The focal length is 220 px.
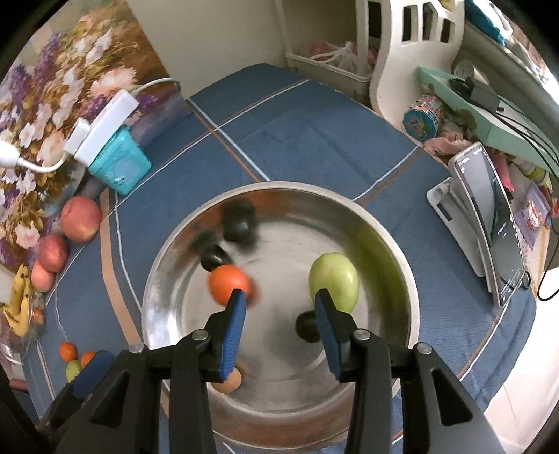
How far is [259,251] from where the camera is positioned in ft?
0.667

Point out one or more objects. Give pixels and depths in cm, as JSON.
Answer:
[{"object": "steel bowl", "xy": [395, 244], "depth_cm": 15.1}, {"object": "dark fruit", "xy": [215, 258], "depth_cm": 18.9}, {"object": "blue checked tabletop", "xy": [314, 140], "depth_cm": 24.3}]

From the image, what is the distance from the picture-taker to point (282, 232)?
0.668 feet

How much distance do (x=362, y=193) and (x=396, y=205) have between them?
0.038 meters

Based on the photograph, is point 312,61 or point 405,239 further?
point 312,61

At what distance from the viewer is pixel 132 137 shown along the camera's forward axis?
0.278 m

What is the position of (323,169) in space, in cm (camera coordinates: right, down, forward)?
(5.0, -7.7, 22.5)

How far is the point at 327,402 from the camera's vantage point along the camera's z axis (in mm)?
142

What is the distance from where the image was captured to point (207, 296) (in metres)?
0.196

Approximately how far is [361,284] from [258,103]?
302mm

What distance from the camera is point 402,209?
19.4 cm

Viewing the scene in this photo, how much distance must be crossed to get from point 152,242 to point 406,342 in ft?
0.906

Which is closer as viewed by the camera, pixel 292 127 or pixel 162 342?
pixel 162 342

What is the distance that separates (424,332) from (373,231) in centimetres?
10.7

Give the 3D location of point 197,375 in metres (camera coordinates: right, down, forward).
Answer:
(-0.025, 0.042, 0.054)

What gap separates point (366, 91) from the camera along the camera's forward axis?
29.3 cm

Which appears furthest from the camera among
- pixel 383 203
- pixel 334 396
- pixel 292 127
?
pixel 292 127

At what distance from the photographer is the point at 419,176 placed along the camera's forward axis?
0.203m
